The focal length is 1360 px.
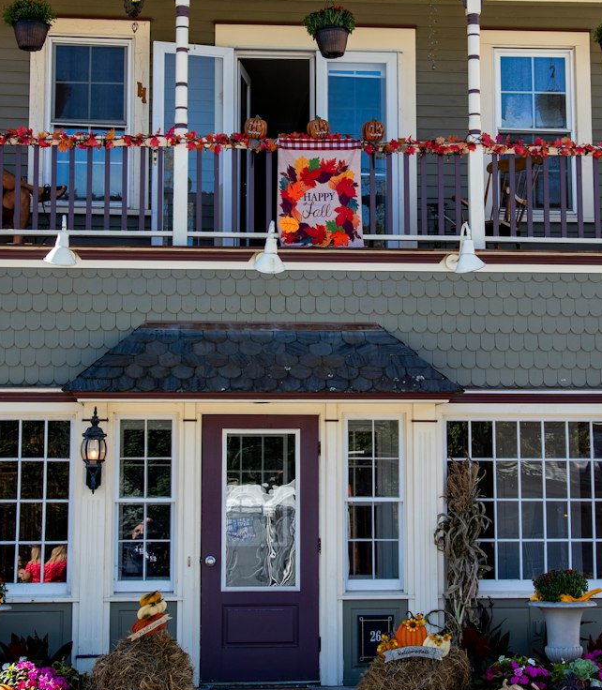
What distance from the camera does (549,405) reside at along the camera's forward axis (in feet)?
38.3

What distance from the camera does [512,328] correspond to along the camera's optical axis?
459 inches

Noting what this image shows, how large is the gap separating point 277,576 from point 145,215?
11.7 feet

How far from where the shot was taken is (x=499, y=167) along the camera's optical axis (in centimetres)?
1259

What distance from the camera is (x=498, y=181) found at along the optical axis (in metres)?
11.9

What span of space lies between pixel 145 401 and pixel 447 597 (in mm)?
2933

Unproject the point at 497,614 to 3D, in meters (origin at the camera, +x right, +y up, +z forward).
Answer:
(1.64, -2.24, 11.46)

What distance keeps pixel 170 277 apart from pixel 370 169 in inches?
78.1

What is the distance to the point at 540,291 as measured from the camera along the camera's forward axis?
38.4 ft

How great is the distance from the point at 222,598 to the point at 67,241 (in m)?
3.23

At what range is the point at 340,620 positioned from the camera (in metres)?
11.3

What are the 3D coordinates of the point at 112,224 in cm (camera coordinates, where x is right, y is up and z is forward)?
(-177, 113, 1266)

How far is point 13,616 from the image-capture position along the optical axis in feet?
36.7

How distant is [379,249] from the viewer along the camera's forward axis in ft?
38.2

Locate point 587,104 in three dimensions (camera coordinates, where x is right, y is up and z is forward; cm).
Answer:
(289, 242, 1355)

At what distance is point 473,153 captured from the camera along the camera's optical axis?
11.7m

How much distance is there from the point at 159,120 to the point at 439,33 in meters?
2.99

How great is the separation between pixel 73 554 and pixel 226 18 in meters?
5.43
